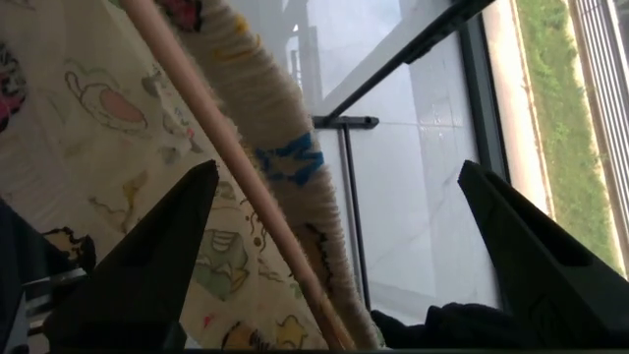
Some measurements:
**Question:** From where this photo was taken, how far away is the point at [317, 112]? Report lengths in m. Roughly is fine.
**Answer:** 0.97m.

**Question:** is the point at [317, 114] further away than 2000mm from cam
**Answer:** No.

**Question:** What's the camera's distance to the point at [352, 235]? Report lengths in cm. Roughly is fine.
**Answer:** 95cm.

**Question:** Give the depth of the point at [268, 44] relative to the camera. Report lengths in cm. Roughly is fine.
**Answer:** 93cm.

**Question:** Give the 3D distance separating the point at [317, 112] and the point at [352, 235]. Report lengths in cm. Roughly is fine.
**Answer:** 38cm.

